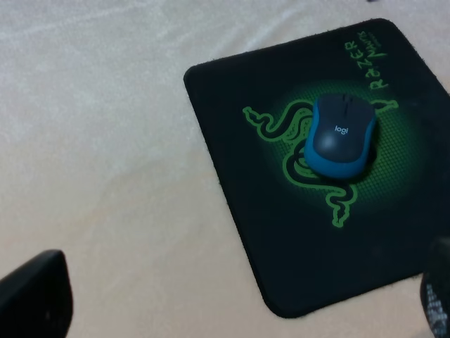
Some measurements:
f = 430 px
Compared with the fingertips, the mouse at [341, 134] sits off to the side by 95 millimetres to the right.
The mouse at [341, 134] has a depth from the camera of 368 millimetres.
